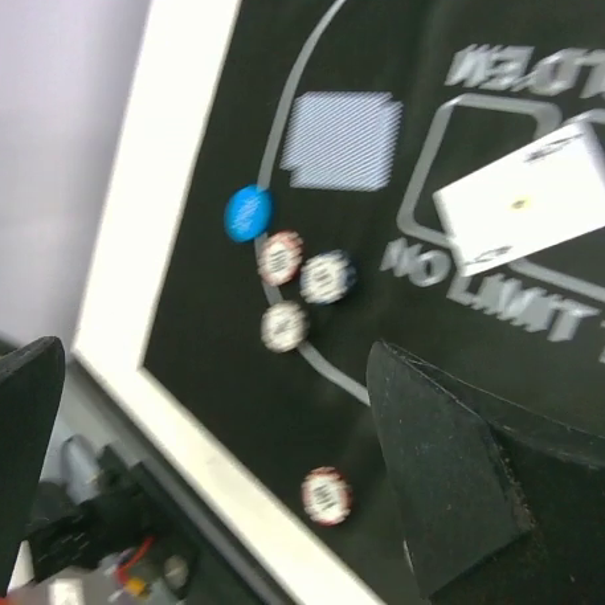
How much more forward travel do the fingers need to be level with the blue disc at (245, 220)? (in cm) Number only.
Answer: 28.0
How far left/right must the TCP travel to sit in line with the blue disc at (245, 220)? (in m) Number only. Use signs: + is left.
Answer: -0.021
